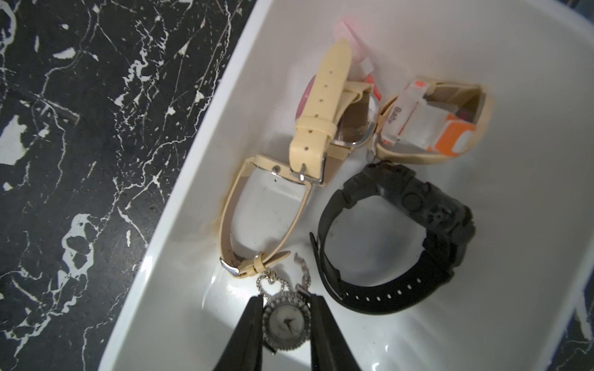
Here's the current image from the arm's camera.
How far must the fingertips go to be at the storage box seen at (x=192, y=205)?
About 2.5 inches.
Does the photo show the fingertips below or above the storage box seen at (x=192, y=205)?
In the photo, the fingertips are below the storage box seen at (x=192, y=205).
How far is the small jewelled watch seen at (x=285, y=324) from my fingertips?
I'd put it at 0.5 inches.
